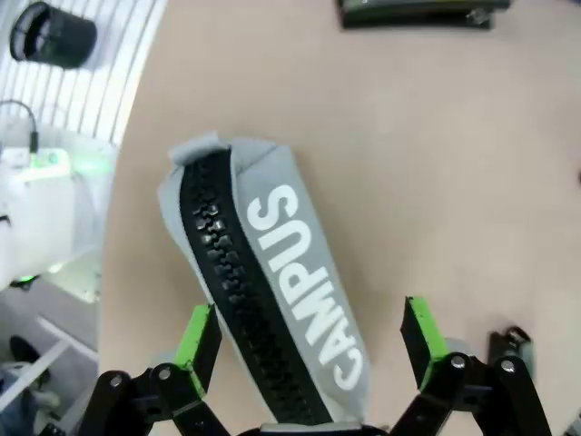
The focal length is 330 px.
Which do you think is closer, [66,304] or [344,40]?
[344,40]

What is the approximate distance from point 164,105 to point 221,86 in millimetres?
47

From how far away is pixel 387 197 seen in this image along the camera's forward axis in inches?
8.93

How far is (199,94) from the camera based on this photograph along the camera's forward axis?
222 mm

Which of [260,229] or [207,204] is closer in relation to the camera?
[207,204]

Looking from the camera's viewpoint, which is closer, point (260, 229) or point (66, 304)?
point (260, 229)

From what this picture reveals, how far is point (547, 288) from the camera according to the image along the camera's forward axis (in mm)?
230

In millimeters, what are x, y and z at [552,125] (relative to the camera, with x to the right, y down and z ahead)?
(212, -80, 200)

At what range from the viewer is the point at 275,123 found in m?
0.223

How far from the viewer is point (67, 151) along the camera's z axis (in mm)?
363

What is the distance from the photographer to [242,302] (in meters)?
0.160

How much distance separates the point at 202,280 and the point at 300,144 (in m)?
0.116

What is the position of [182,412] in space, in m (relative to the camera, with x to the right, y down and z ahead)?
(-0.031, 0.054, 0.081)

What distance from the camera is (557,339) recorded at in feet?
0.786

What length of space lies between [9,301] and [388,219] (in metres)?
2.140

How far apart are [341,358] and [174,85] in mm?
234

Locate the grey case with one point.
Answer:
[271,272]

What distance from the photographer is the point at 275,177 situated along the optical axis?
0.687 feet
